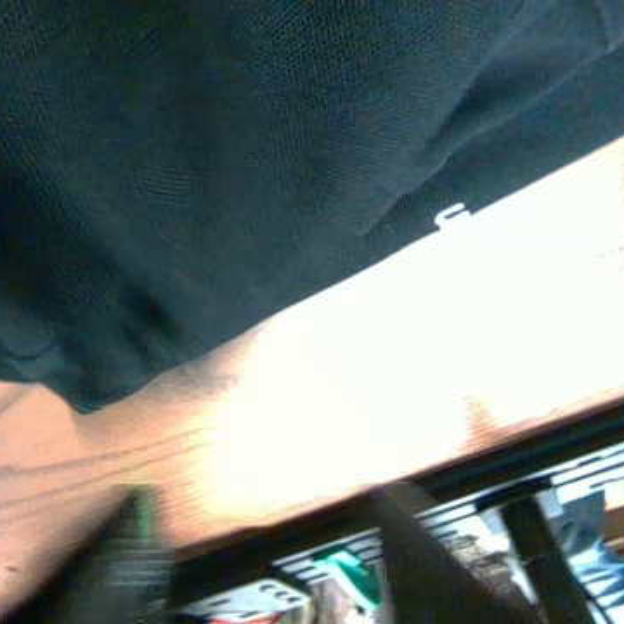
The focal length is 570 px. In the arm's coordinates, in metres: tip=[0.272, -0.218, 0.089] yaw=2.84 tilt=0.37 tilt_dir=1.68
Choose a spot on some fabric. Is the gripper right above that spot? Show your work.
Fabric: pixel (214, 148)
Where the gripper would land: (210, 204)
Error right in the image ~ 0.002 m
Error up in the image ~ 0.017 m
Image right, in the arm's axes = (cos(yaw), sin(yaw)) = (cos(2.84), sin(2.84)) = (-0.955, 0.297)
Image up, in the arm's axes = (-sin(yaw), cos(yaw)) = (-0.297, -0.955)
Move = error right * image right + error up * image up = 0.002 * (-0.955, 0.297) + 0.017 * (-0.297, -0.955) = (-0.007, -0.016) m
Target = tip + move = (0.272, -0.218) + (-0.007, -0.016) = (0.265, -0.234) m
Distance to move = sqrt((-0.007)**2 + (-0.016)**2) = 0.017 m
Lined up (within 0.02 m)? 0.017 < 0.02, so yes
